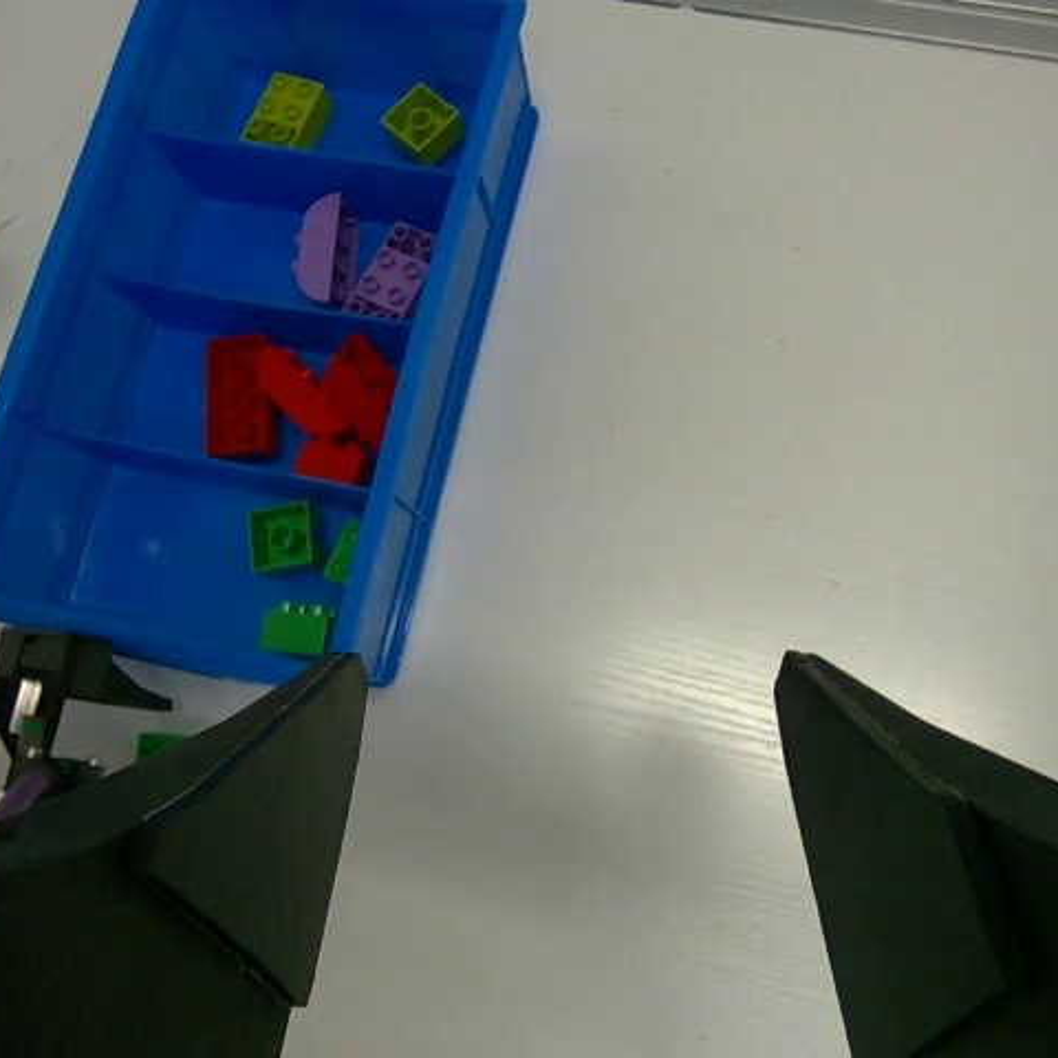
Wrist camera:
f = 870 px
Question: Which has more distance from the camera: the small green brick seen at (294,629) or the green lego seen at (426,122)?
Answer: The green lego, I'd say.

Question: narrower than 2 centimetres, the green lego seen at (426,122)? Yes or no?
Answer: No

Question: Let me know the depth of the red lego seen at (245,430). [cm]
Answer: Depth: 44.3 centimetres.

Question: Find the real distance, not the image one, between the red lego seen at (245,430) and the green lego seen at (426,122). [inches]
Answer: approx 7.9 inches

